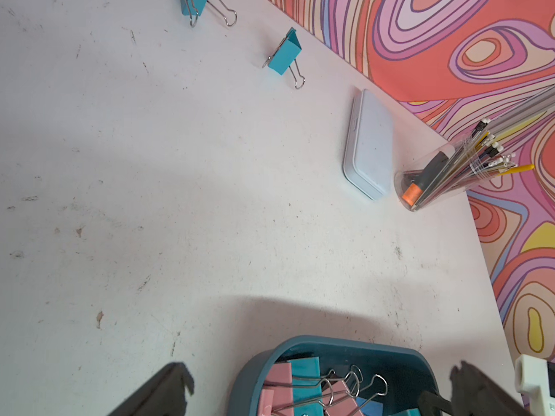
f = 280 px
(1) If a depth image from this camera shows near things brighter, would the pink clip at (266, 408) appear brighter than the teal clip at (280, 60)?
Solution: yes
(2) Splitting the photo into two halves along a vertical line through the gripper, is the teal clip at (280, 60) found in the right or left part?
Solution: left
